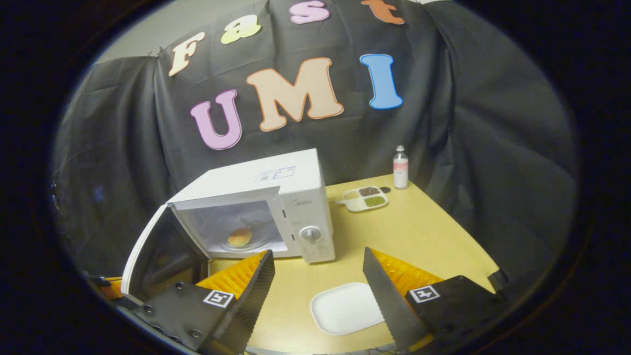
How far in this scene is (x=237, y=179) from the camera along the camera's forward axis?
1.370ft

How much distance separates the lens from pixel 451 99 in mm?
577

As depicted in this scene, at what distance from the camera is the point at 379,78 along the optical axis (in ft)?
1.991

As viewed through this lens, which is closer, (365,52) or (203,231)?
(203,231)

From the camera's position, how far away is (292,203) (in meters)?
0.319

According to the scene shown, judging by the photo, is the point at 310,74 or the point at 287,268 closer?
the point at 287,268

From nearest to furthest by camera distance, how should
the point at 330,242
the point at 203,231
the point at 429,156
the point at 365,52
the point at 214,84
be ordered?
1. the point at 330,242
2. the point at 203,231
3. the point at 365,52
4. the point at 214,84
5. the point at 429,156

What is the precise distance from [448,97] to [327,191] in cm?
79.8

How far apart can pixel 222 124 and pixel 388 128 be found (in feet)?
2.487

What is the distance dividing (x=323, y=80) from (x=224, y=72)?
47.0 cm

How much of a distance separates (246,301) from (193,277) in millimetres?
469

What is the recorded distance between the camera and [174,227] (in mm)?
332

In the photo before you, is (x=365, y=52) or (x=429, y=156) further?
(x=429, y=156)

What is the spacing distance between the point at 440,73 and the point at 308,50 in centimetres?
64.0

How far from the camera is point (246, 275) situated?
0.095 m

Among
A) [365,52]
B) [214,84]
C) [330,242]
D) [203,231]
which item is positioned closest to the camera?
[330,242]

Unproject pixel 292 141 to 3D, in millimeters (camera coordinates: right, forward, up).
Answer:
(-101, 739, 175)

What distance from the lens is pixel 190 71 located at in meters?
0.570

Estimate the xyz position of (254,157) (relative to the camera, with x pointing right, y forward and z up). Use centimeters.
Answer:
(-27.9, 77.1, 10.6)

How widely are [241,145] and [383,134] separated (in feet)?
2.124

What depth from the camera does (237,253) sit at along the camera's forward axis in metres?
0.427

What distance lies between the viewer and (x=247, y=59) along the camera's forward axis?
57.5cm

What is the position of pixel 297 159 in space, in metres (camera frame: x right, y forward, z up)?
(-0.049, 0.482, 0.057)
